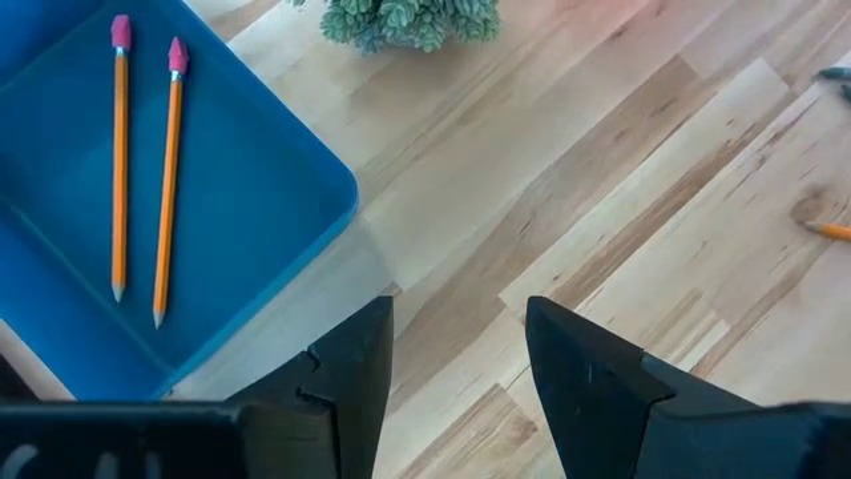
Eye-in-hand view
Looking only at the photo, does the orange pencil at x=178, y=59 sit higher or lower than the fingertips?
Higher
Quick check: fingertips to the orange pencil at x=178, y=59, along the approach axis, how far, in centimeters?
Around 23.1 cm
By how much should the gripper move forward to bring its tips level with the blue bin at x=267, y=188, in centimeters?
Around 20.3 cm
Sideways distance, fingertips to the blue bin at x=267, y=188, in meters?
Left by 0.125 m
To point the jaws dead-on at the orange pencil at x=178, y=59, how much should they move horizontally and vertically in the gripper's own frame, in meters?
Left by 0.188 m and up by 0.075 m
